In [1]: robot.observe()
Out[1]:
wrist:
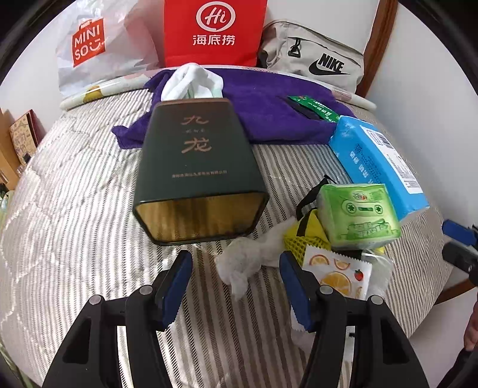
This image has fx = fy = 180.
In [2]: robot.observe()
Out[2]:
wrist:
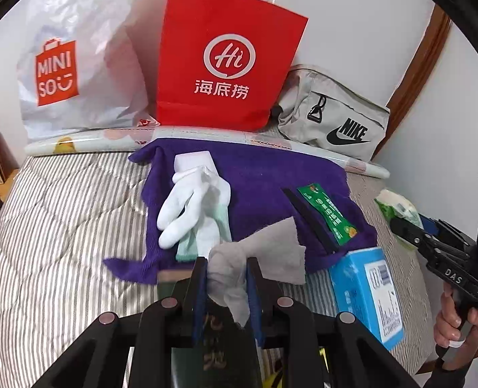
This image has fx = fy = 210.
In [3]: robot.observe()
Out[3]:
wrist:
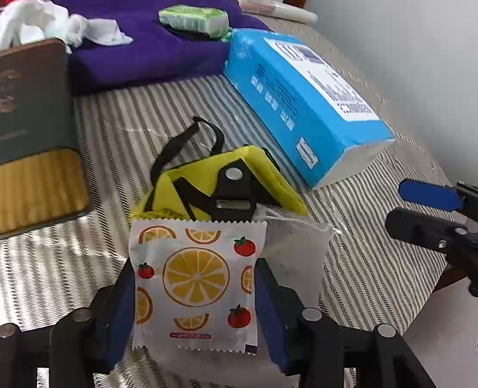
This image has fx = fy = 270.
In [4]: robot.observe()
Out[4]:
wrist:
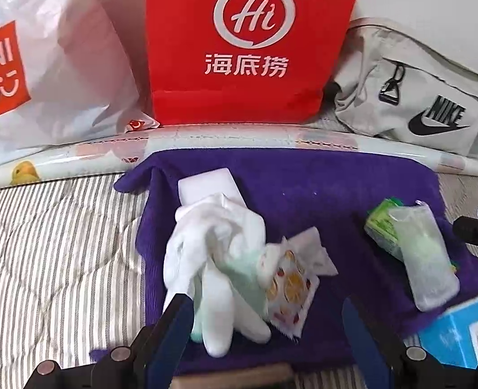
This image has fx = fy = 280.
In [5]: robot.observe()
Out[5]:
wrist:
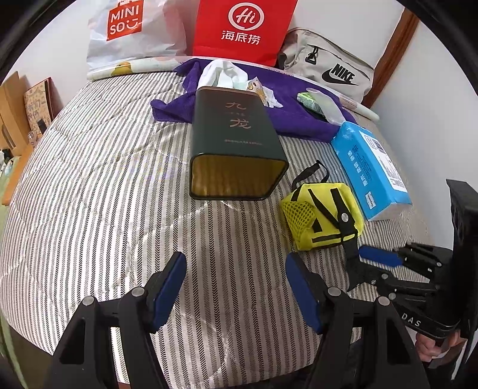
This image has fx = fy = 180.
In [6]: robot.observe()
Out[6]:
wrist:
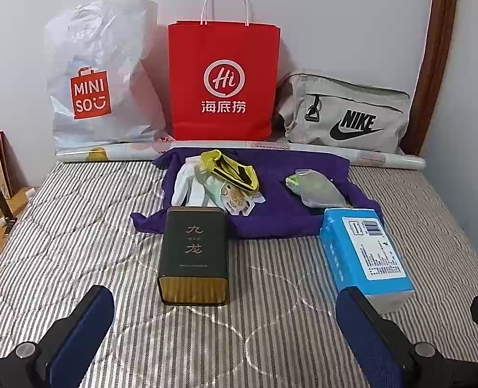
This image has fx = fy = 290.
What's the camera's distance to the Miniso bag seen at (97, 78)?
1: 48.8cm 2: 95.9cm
1
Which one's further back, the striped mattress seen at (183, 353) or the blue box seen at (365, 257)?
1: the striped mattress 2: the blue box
2
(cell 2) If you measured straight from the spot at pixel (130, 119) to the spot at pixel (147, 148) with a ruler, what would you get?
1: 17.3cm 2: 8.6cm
2
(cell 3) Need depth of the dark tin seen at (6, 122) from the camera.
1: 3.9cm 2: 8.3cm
2
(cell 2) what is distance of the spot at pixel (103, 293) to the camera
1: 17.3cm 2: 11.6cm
1
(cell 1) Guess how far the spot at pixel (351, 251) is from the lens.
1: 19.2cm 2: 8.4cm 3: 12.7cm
3
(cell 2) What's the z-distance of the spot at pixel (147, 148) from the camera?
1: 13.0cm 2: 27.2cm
2
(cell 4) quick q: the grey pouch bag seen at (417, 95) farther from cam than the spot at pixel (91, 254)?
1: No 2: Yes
2
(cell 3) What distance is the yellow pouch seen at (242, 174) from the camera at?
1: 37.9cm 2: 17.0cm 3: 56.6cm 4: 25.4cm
2
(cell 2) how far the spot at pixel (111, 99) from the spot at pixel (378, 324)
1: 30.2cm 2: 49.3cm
2
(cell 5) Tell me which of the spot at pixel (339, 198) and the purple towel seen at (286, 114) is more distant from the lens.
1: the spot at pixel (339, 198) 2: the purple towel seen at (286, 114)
2
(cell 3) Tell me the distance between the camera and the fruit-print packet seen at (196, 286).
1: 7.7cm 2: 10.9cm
2
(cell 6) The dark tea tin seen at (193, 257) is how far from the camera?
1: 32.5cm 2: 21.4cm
1
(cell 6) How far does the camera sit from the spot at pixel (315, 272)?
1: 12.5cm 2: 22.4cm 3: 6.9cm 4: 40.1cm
4
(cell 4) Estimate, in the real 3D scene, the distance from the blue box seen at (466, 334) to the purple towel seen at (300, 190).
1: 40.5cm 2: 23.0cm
2
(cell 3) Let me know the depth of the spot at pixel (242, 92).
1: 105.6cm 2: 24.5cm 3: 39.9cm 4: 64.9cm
2
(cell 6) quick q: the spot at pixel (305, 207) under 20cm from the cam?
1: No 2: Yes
1
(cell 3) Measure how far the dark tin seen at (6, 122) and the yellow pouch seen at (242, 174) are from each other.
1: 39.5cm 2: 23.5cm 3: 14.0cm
3
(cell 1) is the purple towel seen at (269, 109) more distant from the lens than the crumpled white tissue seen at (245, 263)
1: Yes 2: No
1
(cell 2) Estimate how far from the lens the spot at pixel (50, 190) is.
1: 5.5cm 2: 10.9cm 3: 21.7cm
3
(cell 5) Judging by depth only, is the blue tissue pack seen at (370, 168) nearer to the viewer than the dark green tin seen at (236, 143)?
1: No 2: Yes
1
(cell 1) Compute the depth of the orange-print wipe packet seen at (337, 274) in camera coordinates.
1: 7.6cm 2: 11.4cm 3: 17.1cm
2
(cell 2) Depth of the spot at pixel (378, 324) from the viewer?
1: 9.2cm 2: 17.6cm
2
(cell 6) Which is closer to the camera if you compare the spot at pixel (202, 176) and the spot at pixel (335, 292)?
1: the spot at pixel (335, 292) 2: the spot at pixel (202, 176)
1
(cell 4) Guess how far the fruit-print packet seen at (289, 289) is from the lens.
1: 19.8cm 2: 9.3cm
1
